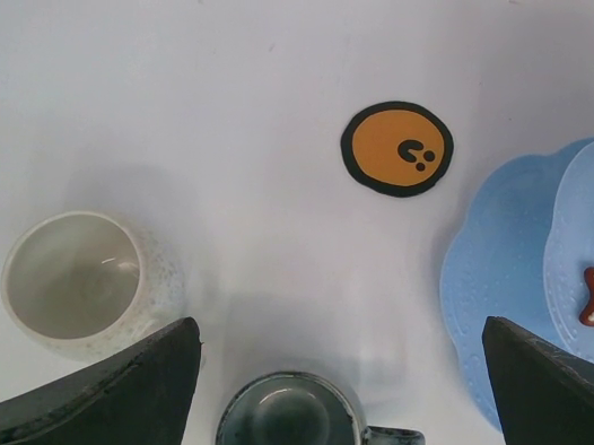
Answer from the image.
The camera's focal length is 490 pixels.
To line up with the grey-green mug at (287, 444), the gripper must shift left.
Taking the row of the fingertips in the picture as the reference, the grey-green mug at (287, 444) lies below it.
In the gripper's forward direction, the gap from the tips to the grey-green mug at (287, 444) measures 0.041 m.
